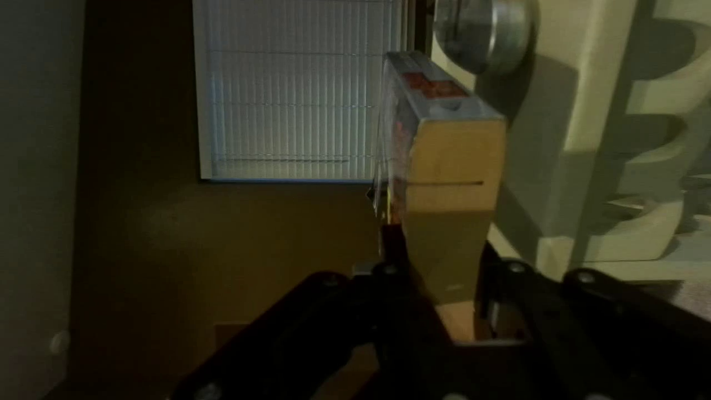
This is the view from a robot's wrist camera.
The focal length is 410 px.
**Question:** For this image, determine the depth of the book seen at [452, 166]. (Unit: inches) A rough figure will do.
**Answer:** 5

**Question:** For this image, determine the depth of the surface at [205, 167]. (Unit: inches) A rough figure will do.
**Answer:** 95

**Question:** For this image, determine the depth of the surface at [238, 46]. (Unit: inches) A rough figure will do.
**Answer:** 92

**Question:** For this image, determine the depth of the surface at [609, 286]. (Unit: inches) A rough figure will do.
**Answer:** 5

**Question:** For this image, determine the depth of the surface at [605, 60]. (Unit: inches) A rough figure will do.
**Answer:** 6

